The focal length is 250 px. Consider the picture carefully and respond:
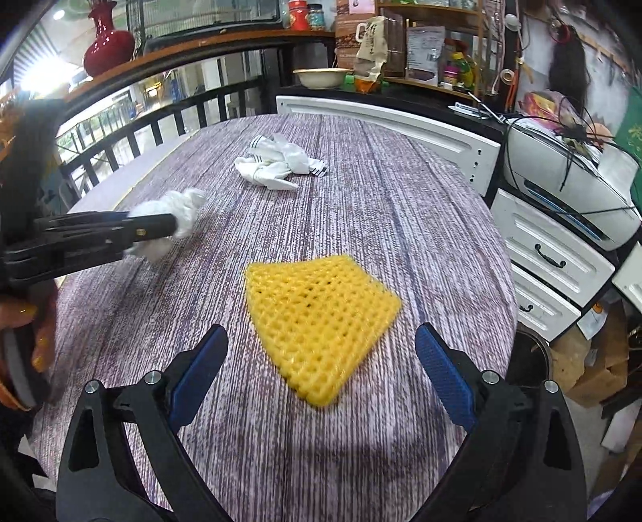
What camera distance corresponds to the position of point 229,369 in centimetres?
13.6

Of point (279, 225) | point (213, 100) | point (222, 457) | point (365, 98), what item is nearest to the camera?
point (222, 457)

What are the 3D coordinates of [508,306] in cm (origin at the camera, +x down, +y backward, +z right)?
(3.7, -15.3, 14.8)

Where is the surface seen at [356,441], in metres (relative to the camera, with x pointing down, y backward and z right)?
(0.097, -0.105, 0.018)

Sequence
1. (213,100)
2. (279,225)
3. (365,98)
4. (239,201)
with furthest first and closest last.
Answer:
(213,100) > (365,98) > (239,201) > (279,225)

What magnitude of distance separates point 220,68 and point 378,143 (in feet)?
4.612

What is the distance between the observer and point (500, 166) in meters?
0.446

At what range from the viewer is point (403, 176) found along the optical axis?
0.958 feet

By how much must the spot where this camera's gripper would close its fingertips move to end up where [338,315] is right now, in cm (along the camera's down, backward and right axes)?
(-0.5, -1.0, 0.8)

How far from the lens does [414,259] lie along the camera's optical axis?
0.634 feet

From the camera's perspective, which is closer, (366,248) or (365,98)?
(366,248)

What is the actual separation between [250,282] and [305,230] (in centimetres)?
8.7

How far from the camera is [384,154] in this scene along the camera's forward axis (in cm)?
34.0

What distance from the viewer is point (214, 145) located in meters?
0.425

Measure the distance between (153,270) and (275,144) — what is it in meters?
0.194

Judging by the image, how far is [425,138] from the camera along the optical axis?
0.540m

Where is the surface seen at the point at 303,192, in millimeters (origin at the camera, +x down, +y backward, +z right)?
(-75, -268, -21)

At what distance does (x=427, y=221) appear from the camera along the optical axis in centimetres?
22.7

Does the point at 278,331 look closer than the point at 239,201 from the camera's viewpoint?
Yes

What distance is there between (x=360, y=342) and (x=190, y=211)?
0.556ft

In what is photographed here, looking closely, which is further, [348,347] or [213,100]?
[213,100]

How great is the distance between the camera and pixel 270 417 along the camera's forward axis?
0.116 m

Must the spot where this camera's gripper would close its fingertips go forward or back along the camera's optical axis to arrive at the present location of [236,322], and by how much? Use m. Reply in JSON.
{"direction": "forward", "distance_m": 0.031}

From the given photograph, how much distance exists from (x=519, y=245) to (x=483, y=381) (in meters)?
0.653

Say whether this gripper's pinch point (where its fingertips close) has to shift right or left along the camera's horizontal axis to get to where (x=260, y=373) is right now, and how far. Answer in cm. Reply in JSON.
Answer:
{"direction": "left", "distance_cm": 3.9}

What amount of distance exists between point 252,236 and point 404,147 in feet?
0.960

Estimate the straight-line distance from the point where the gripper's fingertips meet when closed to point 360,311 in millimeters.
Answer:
26
